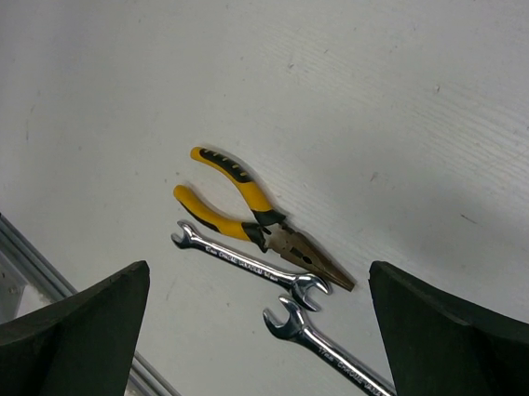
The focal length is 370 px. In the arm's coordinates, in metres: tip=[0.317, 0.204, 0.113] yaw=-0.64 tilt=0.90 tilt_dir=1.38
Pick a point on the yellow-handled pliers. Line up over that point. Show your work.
Yellow-handled pliers: pixel (271, 232)
Spot straight below the gripper: (342, 237)
Offset right in the image: about -0.051 m
Offset up in the image: about 0.002 m
Image right, in the arm's axes = (cos(yaw), sin(yaw)) = (cos(-0.64), sin(-0.64)) = (0.802, -0.597)
Image up, in the arm's axes = (-sin(yaw), cos(yaw)) = (0.597, 0.802)
Move = offset right * image right + offset up * image up = -0.051 * (0.802, -0.597) + 0.002 * (0.597, 0.802) = (-0.040, 0.032) m
Goal = tip + move = (0.317, 0.204) + (-0.040, 0.032) = (0.277, 0.236) m
Length of the move = sqrt((-0.040)^2 + 0.032^2) = 0.051 m
Lined up before the move (within 0.02 m)? 0.051 >= 0.02, so no
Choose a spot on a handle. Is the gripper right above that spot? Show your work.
Handle: pixel (264, 214)
Spot straight below the gripper: (342, 237)
Offset right in the image: about -0.056 m
Offset up in the image: about 0.016 m
Image right, in the arm's axes = (cos(yaw), sin(yaw)) = (cos(-0.64), sin(-0.64)) = (0.802, -0.597)
Image up, in the arm's axes = (-sin(yaw), cos(yaw)) = (0.597, 0.802)
Move = offset right * image right + offset up * image up = -0.056 * (0.802, -0.597) + 0.016 * (0.597, 0.802) = (-0.035, 0.046) m
Goal = tip + move = (0.317, 0.204) + (-0.035, 0.046) = (0.282, 0.250) m
Length of the move = sqrt((-0.035)^2 + 0.046^2) = 0.058 m
Lined up (within 0.02 m)? 0.058 >= 0.02, so no
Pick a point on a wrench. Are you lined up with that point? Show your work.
Wrench: pixel (296, 283)
Spot straight below the gripper: (342, 237)
Offset right in the image: about -0.035 m
Offset up in the image: about -0.037 m
Image right, in the arm's axes = (cos(yaw), sin(yaw)) = (cos(-0.64), sin(-0.64)) = (0.802, -0.597)
Image up, in the arm's axes = (-sin(yaw), cos(yaw)) = (0.597, 0.802)
Move = offset right * image right + offset up * image up = -0.035 * (0.802, -0.597) + (-0.037) * (0.597, 0.802) = (-0.050, -0.009) m
Goal = tip + move = (0.317, 0.204) + (-0.050, -0.009) = (0.267, 0.195) m
Length of the move = sqrt((-0.050)^2 + (-0.009)^2) = 0.051 m
Lined up (within 0.02 m)? 0.051 >= 0.02, so no
